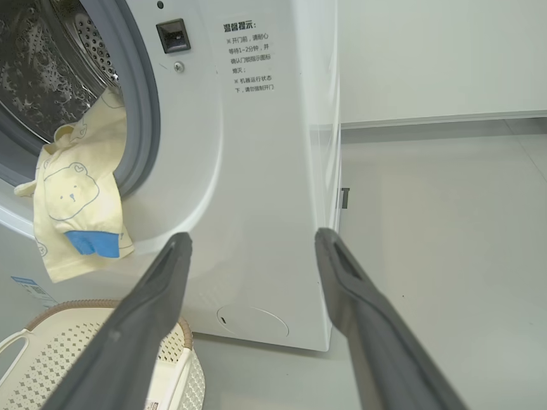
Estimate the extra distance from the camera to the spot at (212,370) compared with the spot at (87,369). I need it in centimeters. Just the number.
44.2

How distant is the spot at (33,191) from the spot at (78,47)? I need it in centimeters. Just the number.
35.8

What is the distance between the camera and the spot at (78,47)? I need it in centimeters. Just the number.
57.0

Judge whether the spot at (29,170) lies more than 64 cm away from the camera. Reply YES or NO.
NO

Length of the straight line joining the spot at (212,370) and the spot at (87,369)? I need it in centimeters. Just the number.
50.4

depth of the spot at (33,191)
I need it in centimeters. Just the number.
37.4

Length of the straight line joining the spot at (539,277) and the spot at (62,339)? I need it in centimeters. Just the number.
80.6

